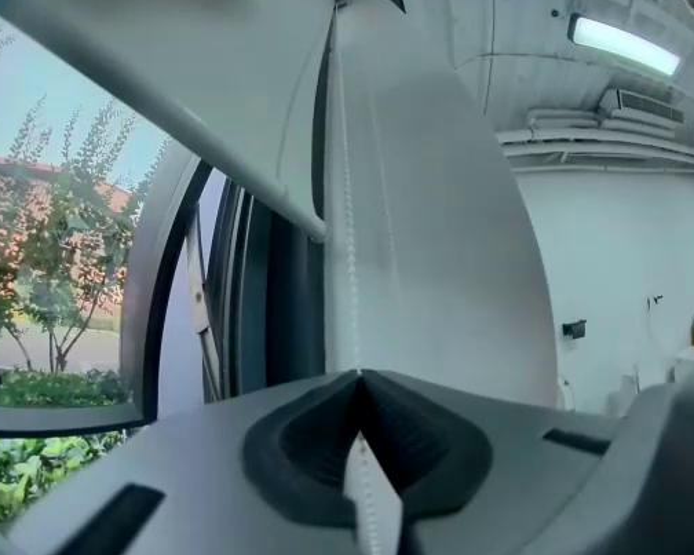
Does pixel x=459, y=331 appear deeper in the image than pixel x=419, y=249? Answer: No
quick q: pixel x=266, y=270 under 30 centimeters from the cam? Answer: Yes
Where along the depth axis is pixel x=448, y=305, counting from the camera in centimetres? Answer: The camera depth at pixel x=448, y=305 is 18 centimeters.
